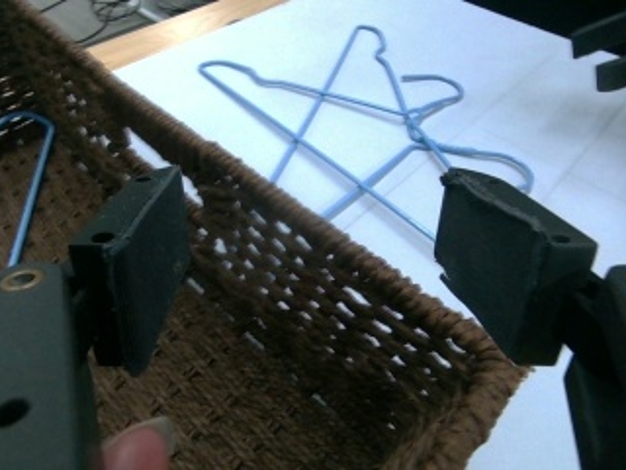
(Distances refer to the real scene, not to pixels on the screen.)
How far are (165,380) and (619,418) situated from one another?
0.210 m

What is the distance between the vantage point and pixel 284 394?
0.229 meters

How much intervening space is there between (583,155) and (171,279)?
41.0 cm

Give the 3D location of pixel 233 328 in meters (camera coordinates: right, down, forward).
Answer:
(-0.047, 0.055, 0.250)

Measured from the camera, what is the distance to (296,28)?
0.503 metres

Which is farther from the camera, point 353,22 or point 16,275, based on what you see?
point 353,22

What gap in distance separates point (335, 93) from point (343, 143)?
77 millimetres

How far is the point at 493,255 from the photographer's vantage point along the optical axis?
95 mm

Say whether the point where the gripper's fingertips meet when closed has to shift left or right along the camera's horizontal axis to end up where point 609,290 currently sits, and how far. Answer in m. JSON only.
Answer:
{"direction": "right", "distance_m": 0.053}

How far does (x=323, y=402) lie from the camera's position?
0.757ft

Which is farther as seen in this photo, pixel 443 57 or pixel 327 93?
pixel 443 57

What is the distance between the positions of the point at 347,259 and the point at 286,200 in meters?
0.034

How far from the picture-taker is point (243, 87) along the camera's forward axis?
1.365ft

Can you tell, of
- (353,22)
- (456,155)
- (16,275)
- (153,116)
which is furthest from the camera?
(353,22)

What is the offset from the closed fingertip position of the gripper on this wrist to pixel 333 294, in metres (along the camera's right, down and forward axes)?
(0.011, 0.029, 0.065)

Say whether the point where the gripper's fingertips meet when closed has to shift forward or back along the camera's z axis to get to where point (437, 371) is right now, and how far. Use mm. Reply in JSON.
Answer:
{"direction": "forward", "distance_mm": 43}

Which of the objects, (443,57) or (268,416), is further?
(443,57)

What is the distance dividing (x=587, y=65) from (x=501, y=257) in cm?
53.0

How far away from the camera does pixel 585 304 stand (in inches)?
3.12

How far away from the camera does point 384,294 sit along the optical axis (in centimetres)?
15.1

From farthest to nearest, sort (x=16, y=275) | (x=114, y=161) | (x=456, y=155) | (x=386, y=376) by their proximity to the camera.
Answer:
(x=456, y=155), (x=114, y=161), (x=386, y=376), (x=16, y=275)

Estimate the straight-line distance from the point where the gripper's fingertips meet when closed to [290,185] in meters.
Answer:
0.231

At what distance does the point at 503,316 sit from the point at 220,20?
0.565m

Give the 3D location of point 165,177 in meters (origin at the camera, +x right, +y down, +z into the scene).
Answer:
(-0.036, -0.014, 0.100)

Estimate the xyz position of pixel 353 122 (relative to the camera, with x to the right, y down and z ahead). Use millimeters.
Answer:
(36, -104, 395)

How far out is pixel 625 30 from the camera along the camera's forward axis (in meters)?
0.377

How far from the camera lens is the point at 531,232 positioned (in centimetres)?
8.3
